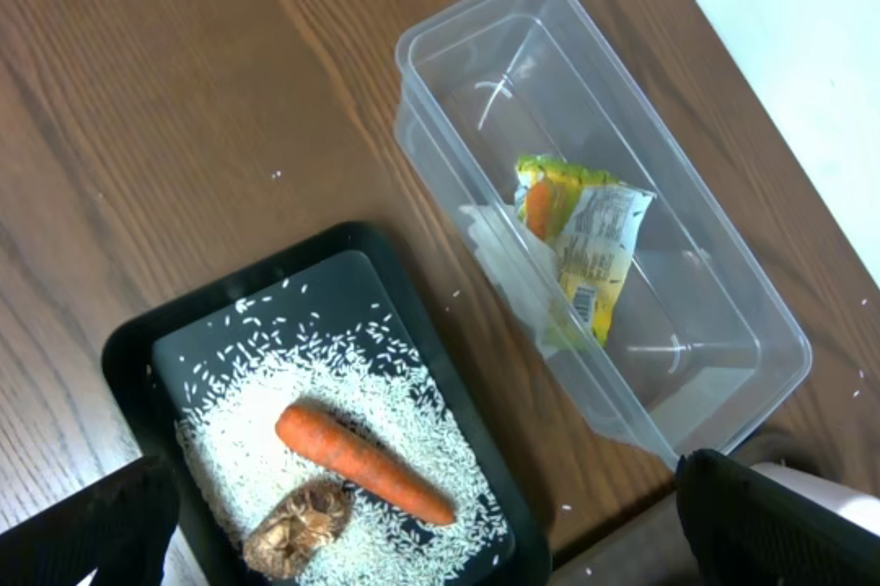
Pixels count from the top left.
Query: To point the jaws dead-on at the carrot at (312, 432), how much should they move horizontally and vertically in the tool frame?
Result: Left by 7.3 cm, down by 15.2 cm.
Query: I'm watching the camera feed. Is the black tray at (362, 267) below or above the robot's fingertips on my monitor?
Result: Above.
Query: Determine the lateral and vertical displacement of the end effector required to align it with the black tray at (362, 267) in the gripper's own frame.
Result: Left by 4.8 cm, down by 7.9 cm.
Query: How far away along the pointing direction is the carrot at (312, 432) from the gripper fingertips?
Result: 18.9 cm.
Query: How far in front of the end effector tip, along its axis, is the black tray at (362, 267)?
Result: 28.1 cm.
